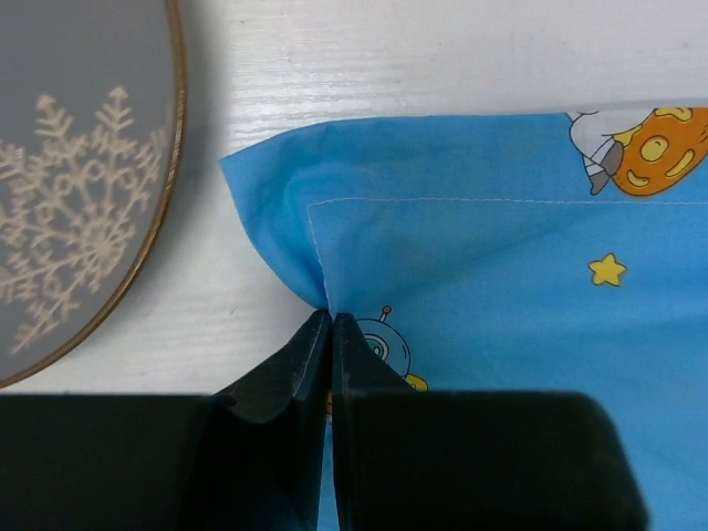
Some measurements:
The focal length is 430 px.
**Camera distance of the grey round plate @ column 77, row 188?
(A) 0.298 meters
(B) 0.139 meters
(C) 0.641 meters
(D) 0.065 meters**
B

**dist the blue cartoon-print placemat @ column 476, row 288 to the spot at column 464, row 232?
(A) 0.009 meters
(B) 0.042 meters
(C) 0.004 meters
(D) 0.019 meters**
D

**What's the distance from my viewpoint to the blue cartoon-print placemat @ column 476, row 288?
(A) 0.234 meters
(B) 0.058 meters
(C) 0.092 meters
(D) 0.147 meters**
D

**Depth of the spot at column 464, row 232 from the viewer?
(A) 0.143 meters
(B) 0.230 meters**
A

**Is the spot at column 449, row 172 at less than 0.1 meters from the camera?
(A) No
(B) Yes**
A

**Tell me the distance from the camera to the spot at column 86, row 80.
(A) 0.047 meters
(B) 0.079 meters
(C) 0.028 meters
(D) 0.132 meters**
D

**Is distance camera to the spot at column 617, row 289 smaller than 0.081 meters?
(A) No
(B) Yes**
A

